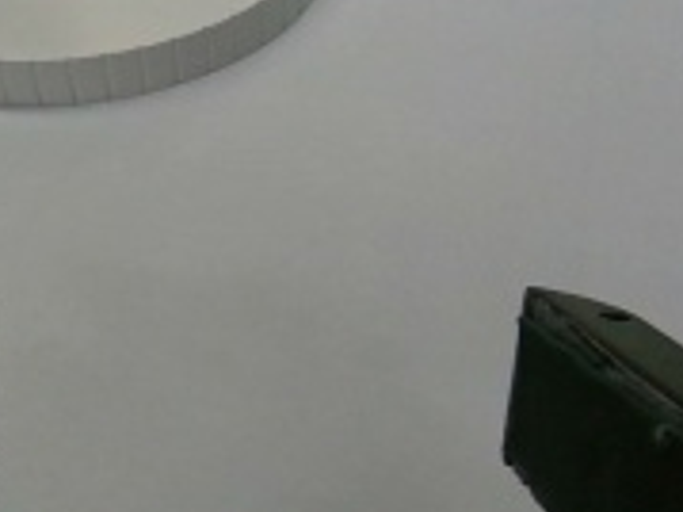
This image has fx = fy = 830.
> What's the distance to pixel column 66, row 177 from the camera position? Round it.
approximately 21 centimetres
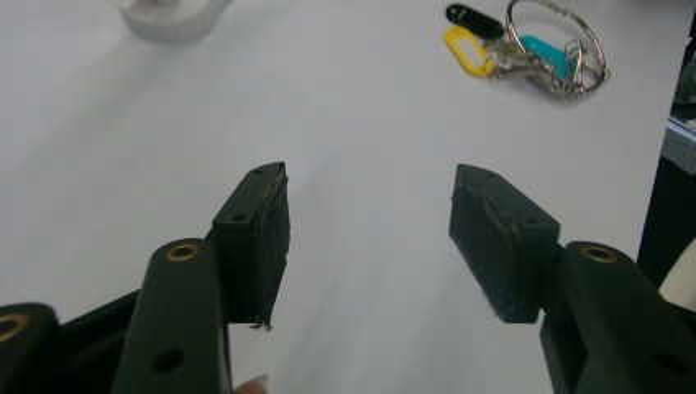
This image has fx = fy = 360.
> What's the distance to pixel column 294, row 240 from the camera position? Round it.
approximately 19 centimetres
